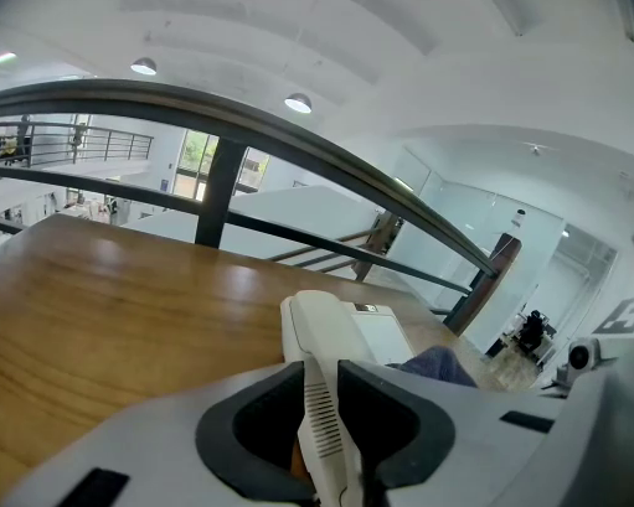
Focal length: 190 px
* **camera range to the point at (361, 223) (m):** 2.63
* **dark metal railing (x, y):** (235, 119)
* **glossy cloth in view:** no
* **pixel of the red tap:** red tap not found
